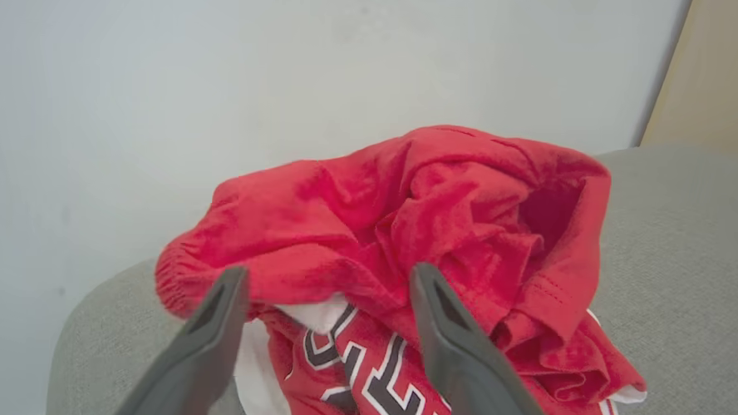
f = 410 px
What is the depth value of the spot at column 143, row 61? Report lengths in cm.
The depth is 40.8 centimeters.
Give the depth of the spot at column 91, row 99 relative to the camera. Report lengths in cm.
Approximately 39.5 centimeters.
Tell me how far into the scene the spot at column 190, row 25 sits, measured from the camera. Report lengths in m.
I'd estimate 0.420 meters.
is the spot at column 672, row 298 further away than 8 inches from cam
Yes
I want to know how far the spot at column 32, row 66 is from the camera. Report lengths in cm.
Around 35.7 centimeters.
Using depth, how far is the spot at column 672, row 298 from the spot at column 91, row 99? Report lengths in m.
About 0.519 meters apart.
